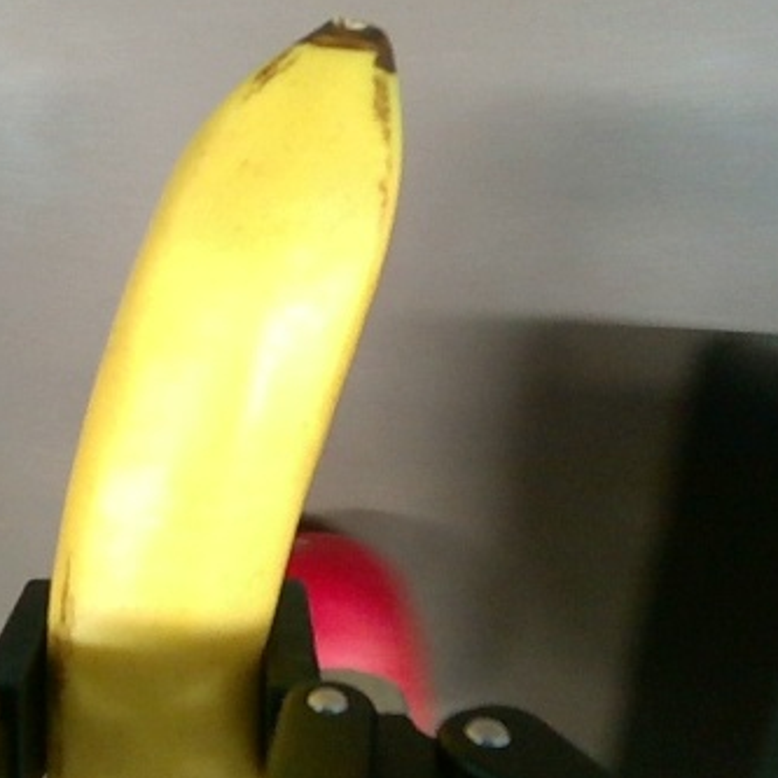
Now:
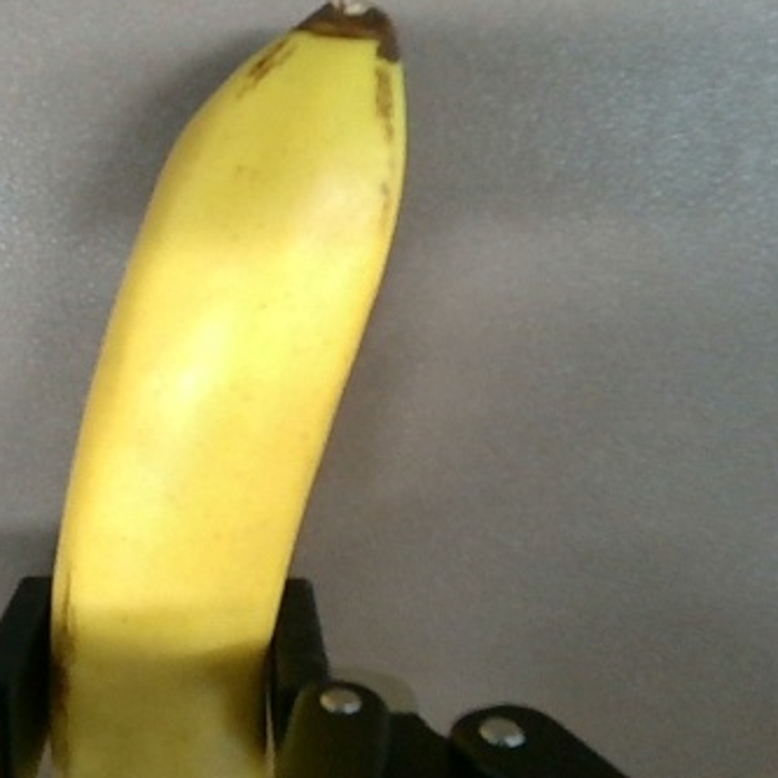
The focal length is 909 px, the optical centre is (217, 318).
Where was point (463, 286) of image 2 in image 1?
[106, 100]
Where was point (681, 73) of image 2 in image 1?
out of view
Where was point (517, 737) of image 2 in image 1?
on the gripper
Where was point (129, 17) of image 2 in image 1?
out of view
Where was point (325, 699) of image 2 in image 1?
on the gripper
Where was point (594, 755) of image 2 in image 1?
on the gripper
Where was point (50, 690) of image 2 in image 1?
on the gripper
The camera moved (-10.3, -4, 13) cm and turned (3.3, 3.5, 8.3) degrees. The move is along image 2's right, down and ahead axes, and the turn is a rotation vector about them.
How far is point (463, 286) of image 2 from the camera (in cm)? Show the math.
In image 1: (106, 100)
Lens distortion: small
With the camera's turn undone = (106, 100) rotated by (-3.3, -3.5, -8.3) degrees = (24, 175)
Disparity in x = 24 − 463 = -439 px
Pixels from centre = 24 − 217 = -193 px
Depth = (focal length × move right − pixels from centre × move ahead) ÷ disparity = (909 × (-10.3) − (-193) × 13) ÷ (-439) = (-9362.7 − (-2509)) ÷ (-439) = -6853.7 ÷ (-439) = 15.6 cm
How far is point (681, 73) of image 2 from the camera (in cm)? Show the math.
In image 1: out of view, so can't triangulate
Depth by eye ≈ 15.1 cm
